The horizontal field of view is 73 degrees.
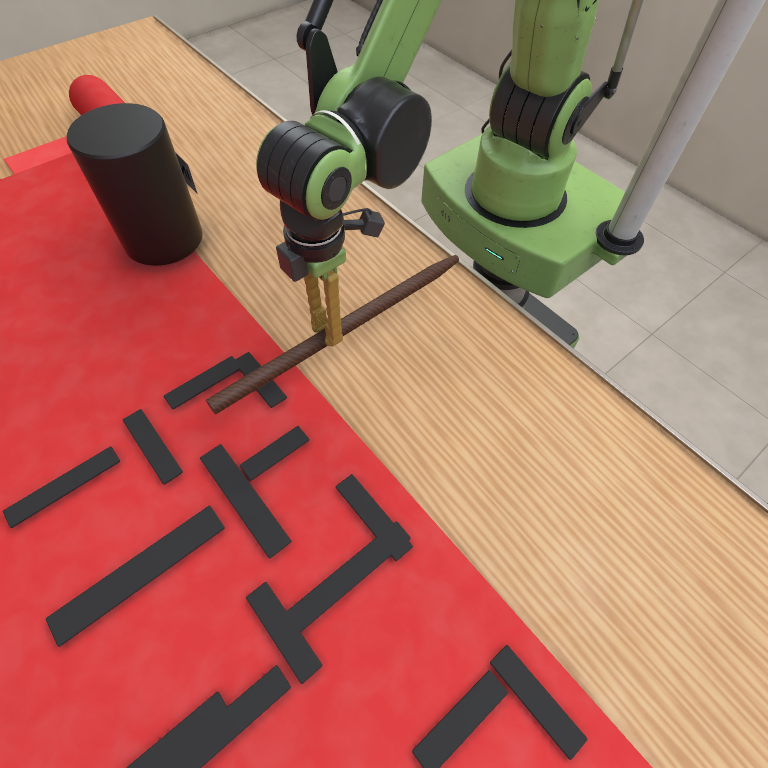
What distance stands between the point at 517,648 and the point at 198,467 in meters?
0.476

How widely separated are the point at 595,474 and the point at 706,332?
58.40 inches

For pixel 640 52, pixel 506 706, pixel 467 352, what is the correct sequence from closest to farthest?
pixel 506 706
pixel 467 352
pixel 640 52

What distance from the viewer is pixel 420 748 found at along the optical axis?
549 millimetres

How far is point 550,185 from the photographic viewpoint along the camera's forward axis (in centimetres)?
92.5

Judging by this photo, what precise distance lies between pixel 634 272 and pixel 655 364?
1.468 ft

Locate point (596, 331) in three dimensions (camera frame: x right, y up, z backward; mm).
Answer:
(777, 192, -1878)

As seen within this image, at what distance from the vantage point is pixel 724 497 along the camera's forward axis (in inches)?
28.44

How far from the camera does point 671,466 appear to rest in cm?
74.6

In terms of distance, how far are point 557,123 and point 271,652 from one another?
869 millimetres

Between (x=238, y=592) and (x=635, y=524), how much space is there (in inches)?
20.87

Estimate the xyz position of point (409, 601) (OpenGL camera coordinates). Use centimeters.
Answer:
(3.1, -26.8, -63.4)

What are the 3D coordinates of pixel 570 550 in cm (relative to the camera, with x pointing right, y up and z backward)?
(24.6, -22.0, -67.8)

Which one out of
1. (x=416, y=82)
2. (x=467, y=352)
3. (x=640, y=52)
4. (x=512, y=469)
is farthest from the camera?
(x=416, y=82)

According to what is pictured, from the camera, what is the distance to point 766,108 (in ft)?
6.271

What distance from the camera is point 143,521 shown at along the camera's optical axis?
0.680 meters

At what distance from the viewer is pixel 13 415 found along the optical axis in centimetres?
76.1

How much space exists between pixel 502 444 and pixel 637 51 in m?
2.216

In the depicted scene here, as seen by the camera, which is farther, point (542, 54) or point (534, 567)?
point (542, 54)

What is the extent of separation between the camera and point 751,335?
6.180ft

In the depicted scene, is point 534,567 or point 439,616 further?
point 534,567

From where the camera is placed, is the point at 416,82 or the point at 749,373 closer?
the point at 749,373

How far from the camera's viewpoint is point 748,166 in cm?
205.9
